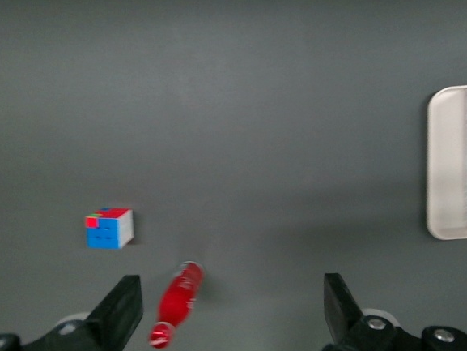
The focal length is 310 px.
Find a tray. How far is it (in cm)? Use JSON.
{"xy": [445, 170], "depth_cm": 54.6}
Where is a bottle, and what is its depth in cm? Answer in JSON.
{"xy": [179, 301], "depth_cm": 47.1}
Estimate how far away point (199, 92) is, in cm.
54.0
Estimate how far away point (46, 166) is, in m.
0.57
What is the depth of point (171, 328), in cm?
43.1
